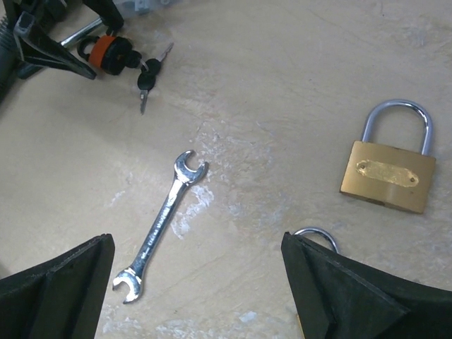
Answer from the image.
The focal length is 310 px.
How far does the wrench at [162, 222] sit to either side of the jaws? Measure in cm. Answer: Estimate: 4 centimeters left.
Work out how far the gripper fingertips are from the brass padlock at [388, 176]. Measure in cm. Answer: That's about 21 centimeters.
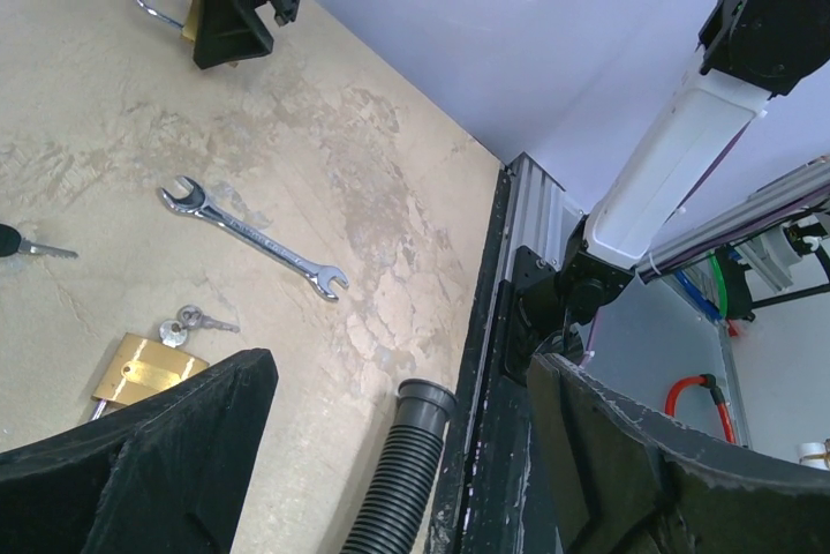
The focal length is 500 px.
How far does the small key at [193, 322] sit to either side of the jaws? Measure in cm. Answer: Estimate: 16 centimeters left.
